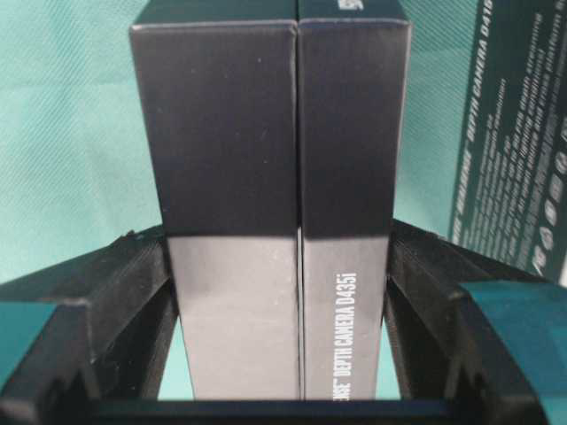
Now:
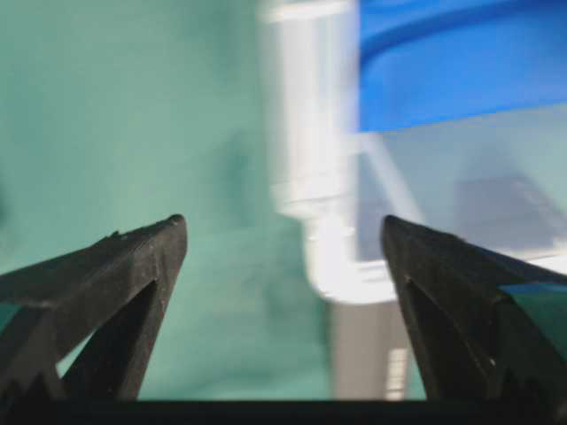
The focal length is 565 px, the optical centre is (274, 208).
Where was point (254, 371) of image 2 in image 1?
hidden
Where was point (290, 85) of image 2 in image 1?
out of view
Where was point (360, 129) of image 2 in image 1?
out of view
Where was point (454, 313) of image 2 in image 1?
on the gripper
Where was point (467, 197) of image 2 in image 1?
out of view
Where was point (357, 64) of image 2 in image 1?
out of view
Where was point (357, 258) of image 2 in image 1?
out of view
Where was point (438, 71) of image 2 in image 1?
out of view
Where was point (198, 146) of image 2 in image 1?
out of view
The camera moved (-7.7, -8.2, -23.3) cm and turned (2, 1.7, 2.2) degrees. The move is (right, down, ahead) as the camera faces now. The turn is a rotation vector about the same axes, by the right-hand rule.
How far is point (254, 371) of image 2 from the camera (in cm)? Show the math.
Match in image 1: hidden, so can't triangulate
Estimated depth ≈ 49.3 cm
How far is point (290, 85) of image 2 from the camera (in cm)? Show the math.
Match in image 1: out of view, so can't triangulate
Estimated depth ≈ 20.8 cm
